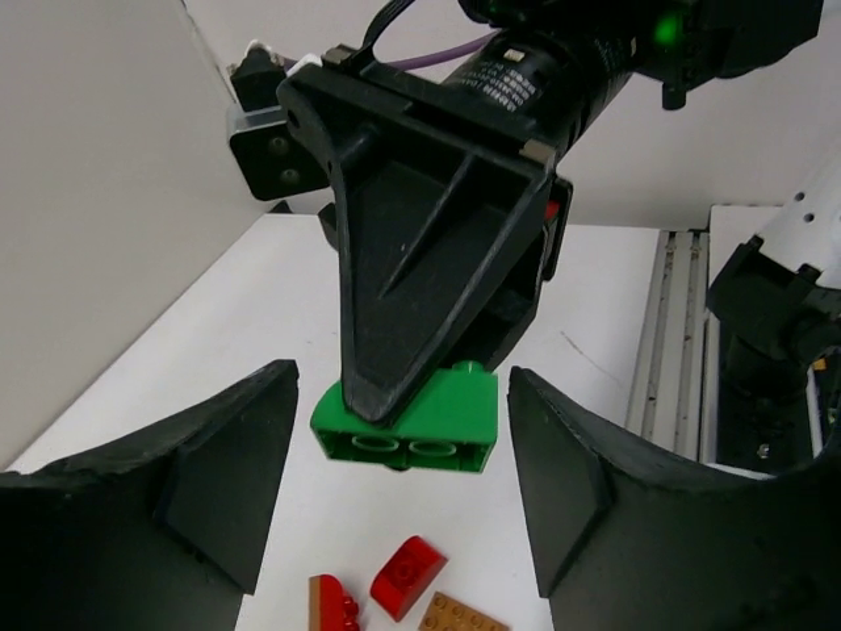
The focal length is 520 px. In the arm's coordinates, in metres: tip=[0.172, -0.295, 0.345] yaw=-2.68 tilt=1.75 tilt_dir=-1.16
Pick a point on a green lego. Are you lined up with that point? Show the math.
Green lego: pixel (410, 414)
Where the gripper would land if lowered straight down: (399, 377)
Error right in the image ≈ 0.005 m
Error up in the image ≈ -0.019 m
Image right, in the arm's axes = (cos(yaw), sin(yaw)) = (cos(-2.68), sin(-2.68)) = (-0.895, -0.445)
Image up, in the arm's axes = (-sin(yaw), cos(yaw)) = (0.445, -0.895)
Move = error right · image right + error up · image up = 0.005 · (-0.895, -0.445) + (-0.019) · (0.445, -0.895) = (-0.013, 0.015) m
Goal = tip + move = (0.172, -0.295) + (-0.013, 0.015) = (0.159, -0.280) m
Distance to move = √((-0.013)² + 0.015²) = 0.01985 m
Lined up (within 0.02 m)? 0.01985 < 0.02, so yes
